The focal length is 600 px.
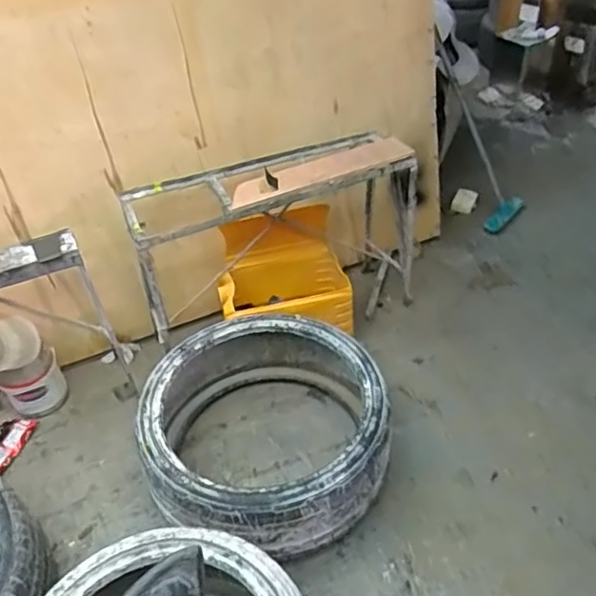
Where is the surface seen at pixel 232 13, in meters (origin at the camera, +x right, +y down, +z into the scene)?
(-0.175, -0.763, 1.617)

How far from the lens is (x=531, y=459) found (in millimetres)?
1568

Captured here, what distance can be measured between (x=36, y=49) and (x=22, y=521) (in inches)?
44.53

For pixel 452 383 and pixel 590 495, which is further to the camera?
pixel 452 383

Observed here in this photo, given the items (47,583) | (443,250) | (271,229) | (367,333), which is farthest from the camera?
(443,250)

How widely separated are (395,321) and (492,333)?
30.6 centimetres

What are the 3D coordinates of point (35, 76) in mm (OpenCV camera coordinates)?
(-672, -567, 1543)

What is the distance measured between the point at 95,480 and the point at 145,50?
1.151 m

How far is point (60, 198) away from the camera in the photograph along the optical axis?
5.558 feet

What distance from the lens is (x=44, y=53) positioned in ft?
5.021

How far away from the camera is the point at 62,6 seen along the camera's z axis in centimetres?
149.7

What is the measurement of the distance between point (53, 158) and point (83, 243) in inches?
9.84

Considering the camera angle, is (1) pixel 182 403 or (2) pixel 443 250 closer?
(1) pixel 182 403

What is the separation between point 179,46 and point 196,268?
2.176 feet

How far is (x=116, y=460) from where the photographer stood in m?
1.644

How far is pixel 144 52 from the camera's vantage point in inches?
63.63

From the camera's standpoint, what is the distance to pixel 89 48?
156.3cm

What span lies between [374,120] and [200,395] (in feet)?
3.291

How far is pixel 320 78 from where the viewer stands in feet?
5.817

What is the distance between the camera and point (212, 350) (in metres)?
1.667

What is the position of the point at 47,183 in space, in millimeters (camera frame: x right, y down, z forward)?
(-694, -317, 1667)

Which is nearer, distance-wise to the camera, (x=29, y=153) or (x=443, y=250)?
(x=29, y=153)

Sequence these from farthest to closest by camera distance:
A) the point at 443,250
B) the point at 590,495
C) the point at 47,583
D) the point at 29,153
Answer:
the point at 443,250 > the point at 29,153 > the point at 590,495 > the point at 47,583
